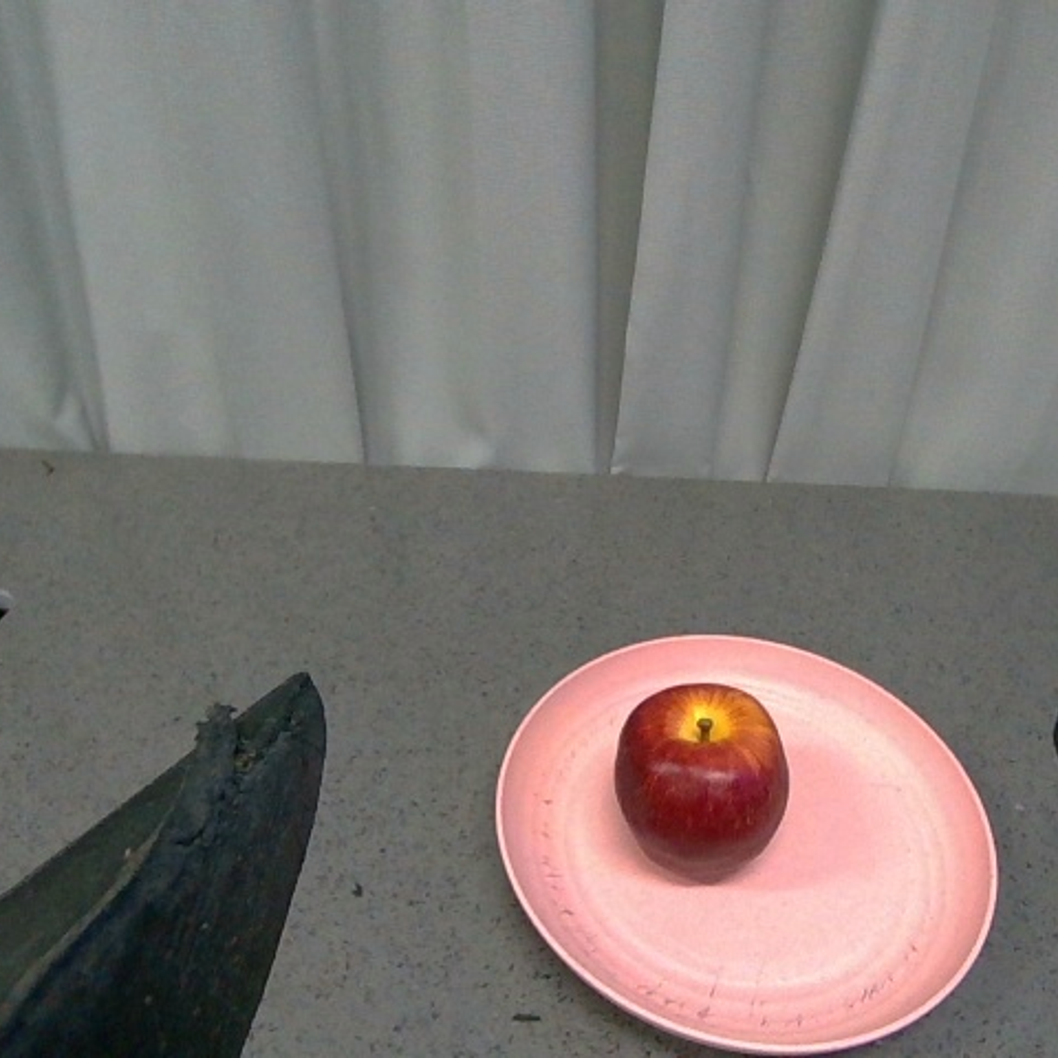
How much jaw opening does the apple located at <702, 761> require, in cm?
Close to 7.3 cm.
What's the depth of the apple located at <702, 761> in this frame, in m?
It's about 0.367 m away.
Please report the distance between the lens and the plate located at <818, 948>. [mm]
I'd estimate 374 mm.
